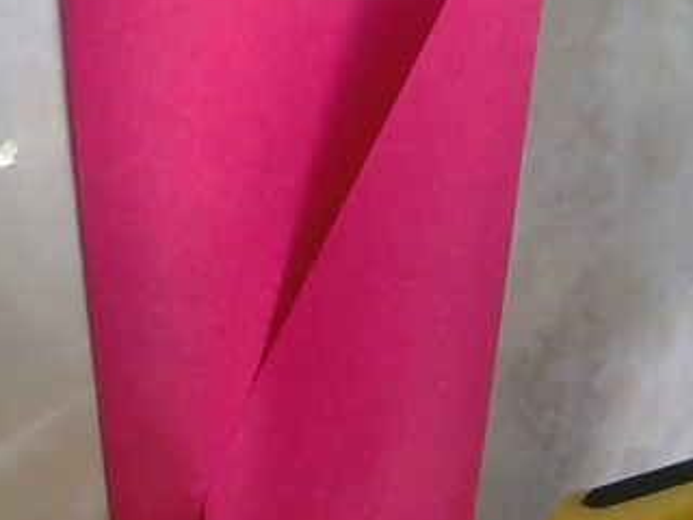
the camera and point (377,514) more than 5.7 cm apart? Yep.
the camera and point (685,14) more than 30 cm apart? Nope.
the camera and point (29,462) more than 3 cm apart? Yep.
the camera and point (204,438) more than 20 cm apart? Nope.
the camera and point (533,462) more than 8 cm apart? Yep.
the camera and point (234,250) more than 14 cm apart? Nope.
